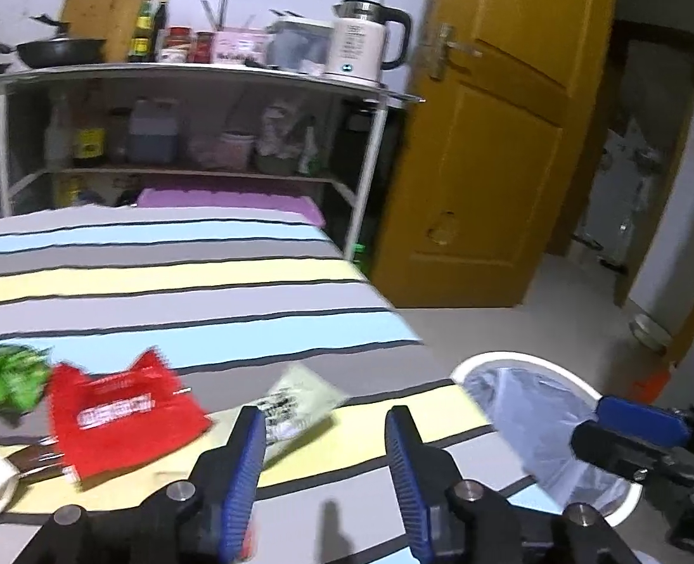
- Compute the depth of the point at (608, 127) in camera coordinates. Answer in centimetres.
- I'd say 239.3 cm.
